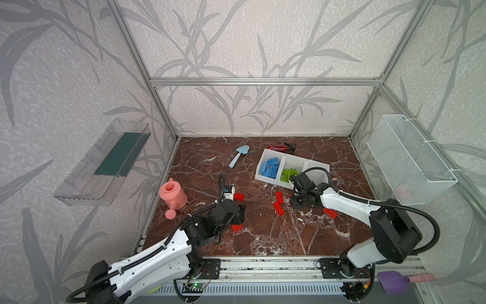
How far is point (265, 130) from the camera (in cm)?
124.8
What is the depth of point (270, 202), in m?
0.935
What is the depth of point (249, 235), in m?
0.840
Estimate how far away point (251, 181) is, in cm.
102.0
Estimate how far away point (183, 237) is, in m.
0.515
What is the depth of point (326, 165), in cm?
99.1
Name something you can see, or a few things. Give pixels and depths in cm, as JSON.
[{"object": "red lego slim", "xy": [278, 207], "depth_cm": 89.4}, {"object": "blue lego horizontal", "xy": [275, 160], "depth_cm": 104.4}, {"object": "blue lego near bins", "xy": [272, 167], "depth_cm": 101.6}, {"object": "blue lego diagonal", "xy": [264, 165], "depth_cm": 104.5}, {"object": "white wire basket", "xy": [403, 171], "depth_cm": 81.5}, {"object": "pink watering can", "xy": [171, 191], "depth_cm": 85.0}]
